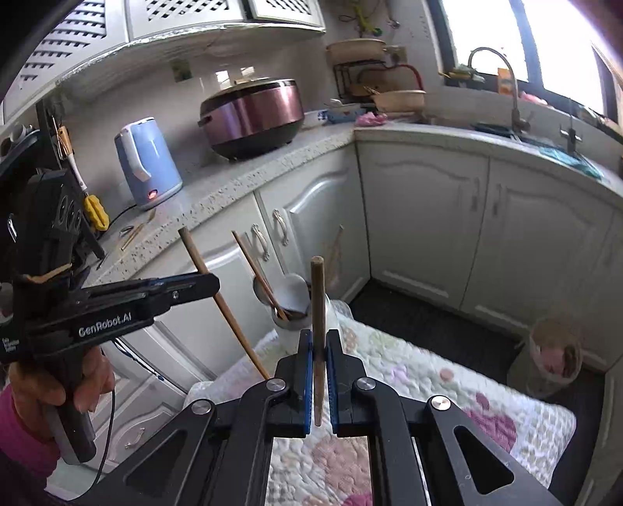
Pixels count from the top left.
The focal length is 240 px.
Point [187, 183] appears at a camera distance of 60.6 cm.
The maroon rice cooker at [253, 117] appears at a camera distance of 51.8 cm.
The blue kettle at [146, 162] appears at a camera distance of 44.9 cm.
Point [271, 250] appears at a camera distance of 63.0 cm.
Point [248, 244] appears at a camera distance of 56.6 cm.
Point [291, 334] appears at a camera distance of 33.4 cm.
